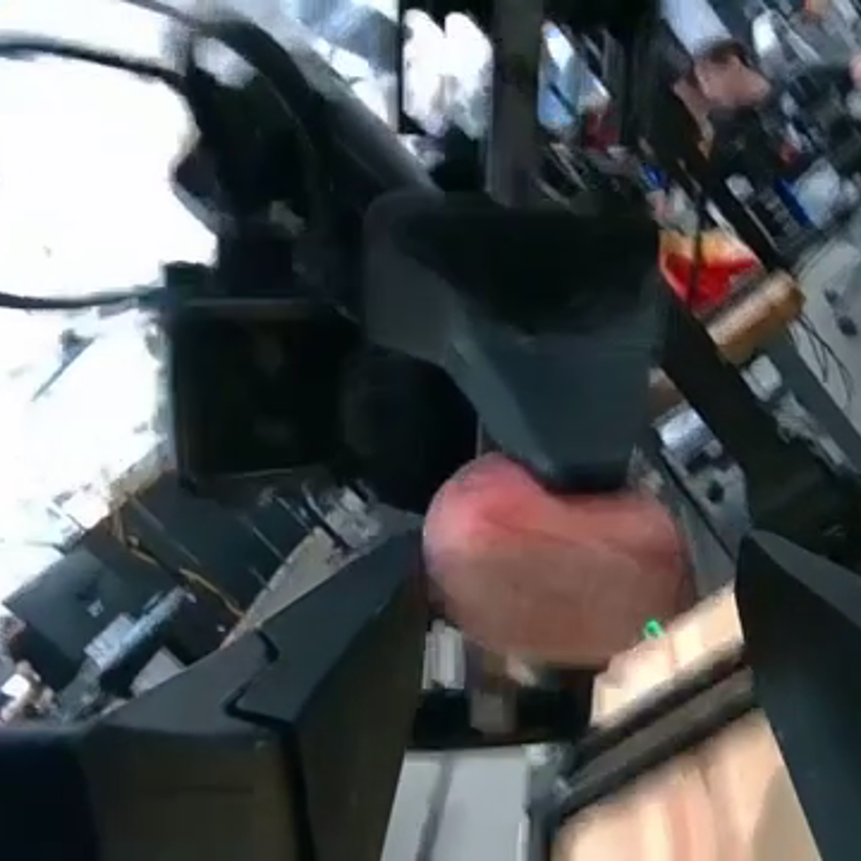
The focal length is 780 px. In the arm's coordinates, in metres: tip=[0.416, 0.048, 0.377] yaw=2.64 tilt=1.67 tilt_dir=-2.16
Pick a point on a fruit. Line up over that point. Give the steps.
Fruit: at (546, 563)
Going straight down, the gripper lands at: (597, 572)
Gap right in the picture ≈ -0.005 m
Gap up in the picture ≈ -0.002 m
Picture right, in the arm's axes = (cos(yaw), sin(yaw)) = (cos(2.64), sin(2.64)) = (-0.877, 0.481)
Picture up, in the arm's axes = (-sin(yaw), cos(yaw)) = (-0.481, -0.877)
Move = gap right × picture right + gap up × picture up = -0.005 × (-0.877, 0.481) + (-0.002) × (-0.481, -0.877) = (0.005, -0.001) m
Goal = tip + move = (0.416, 0.048) + (0.005, -0.001) = (0.421, 0.047) m
Distance to move = √(0.005² + (-0.001)²) = 0.005 m
Lined up already (within 0.02 m)? 0.005 < 0.02, so yes
